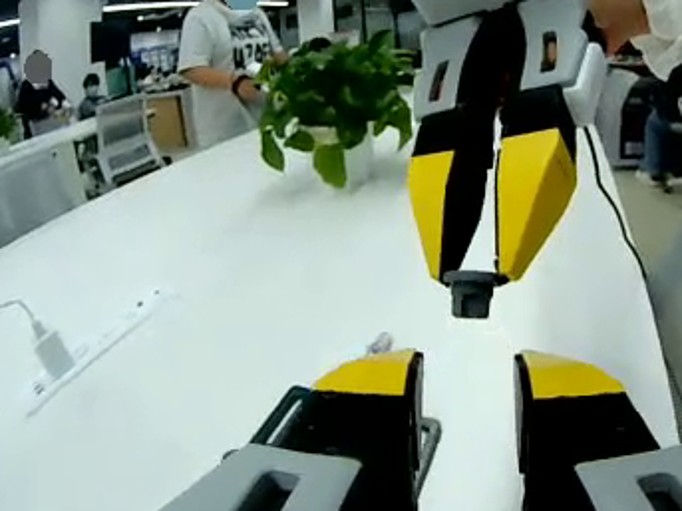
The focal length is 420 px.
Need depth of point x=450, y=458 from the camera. That's 28.6 centimeters.
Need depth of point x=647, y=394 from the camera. That's 27.6 centimeters.
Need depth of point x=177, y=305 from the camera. That's 53.2 centimeters.
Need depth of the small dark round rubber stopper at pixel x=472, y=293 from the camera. That's 12.5 centimeters.
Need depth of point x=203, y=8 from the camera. That's 147.6 centimeters.
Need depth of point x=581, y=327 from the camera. That's 37.4 centimeters.
